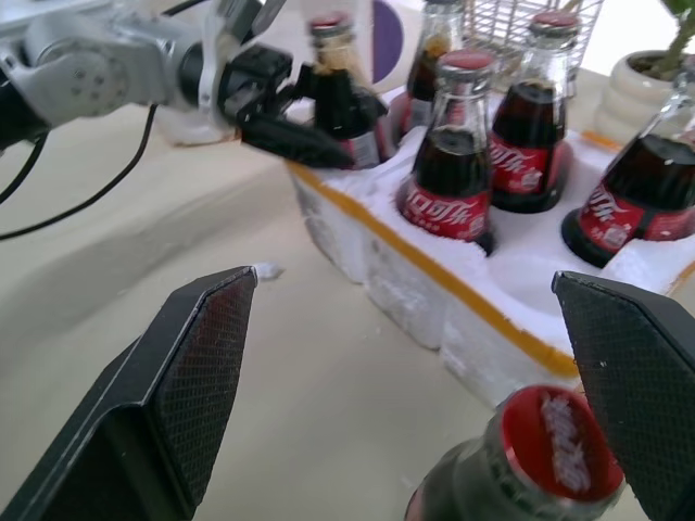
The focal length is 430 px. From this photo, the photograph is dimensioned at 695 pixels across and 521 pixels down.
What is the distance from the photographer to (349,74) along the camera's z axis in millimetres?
273

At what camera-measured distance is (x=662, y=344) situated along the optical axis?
0.213 feet

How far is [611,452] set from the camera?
84 mm

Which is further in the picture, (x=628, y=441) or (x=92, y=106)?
(x=92, y=106)

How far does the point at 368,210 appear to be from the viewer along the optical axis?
266 millimetres

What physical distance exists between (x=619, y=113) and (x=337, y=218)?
359 mm

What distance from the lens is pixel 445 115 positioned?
221 millimetres

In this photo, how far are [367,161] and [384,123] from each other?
3.3cm

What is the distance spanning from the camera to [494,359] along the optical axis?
0.749 feet

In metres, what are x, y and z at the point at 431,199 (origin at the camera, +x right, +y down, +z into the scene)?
(0.050, -0.035, 0.243)

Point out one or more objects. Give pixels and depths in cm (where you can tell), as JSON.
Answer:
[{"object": "cola bottles", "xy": [449, 207], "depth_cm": 24.2}, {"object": "crate", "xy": [512, 283]}]

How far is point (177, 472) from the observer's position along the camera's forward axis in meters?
0.063

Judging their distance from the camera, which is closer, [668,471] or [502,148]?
[668,471]

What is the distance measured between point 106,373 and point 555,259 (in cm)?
25.8

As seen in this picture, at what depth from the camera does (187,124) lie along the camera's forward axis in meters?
0.470

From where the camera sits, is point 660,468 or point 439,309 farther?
point 439,309

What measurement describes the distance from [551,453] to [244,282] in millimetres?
74

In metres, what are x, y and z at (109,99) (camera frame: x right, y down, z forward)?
(-0.153, -0.106, 0.277)
